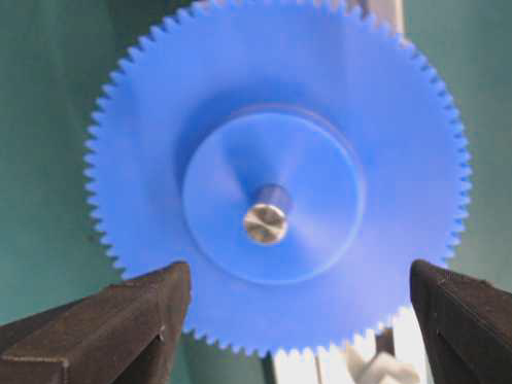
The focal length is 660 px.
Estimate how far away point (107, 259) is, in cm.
26.4
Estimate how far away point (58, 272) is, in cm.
26.8
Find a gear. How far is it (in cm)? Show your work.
Location: (278, 144)
Edge pixels: (89, 177), (467, 177)
Apparent size = 467 - 89 = 378 px
Physical size ≈ 11.7 cm
Depth = focal length * physical size / apparent size = 660 * 11.7 / 378 = 20.4 cm
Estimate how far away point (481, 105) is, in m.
0.240
